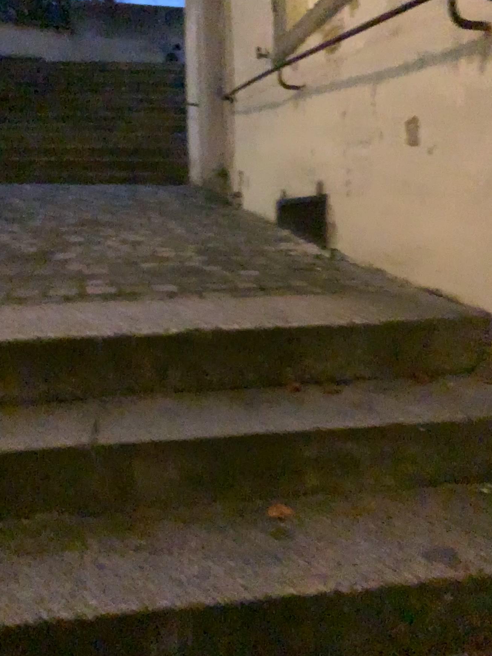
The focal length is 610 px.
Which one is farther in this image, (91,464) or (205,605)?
(91,464)

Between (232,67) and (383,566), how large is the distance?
154 inches

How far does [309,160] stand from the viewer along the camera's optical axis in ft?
9.41

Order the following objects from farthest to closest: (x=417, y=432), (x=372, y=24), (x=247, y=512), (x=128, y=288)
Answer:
1. (x=372, y=24)
2. (x=128, y=288)
3. (x=417, y=432)
4. (x=247, y=512)

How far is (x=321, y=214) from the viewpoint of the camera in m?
2.78

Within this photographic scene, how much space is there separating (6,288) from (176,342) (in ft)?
2.40

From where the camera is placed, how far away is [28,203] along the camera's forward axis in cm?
414

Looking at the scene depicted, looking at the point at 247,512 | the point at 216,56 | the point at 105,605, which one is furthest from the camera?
the point at 216,56

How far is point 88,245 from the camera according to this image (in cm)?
267

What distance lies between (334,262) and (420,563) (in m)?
1.51

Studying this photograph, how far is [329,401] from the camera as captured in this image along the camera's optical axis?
1.44 m

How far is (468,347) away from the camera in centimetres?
166

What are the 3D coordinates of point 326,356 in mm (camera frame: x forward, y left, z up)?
(1613, -214, -75)

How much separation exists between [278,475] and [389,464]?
0.84 feet

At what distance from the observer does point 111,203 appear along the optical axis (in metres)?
4.18

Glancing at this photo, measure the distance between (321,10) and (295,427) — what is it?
209 cm

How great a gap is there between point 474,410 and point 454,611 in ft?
1.60

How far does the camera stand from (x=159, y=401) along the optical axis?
1437mm

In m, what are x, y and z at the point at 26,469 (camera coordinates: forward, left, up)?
(1.24, 0.45, -0.29)

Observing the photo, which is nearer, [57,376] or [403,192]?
[57,376]

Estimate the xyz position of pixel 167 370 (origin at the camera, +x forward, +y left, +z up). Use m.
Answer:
(1.52, 0.20, -0.11)

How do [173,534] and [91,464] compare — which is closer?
[173,534]

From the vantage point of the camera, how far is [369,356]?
1.63 meters
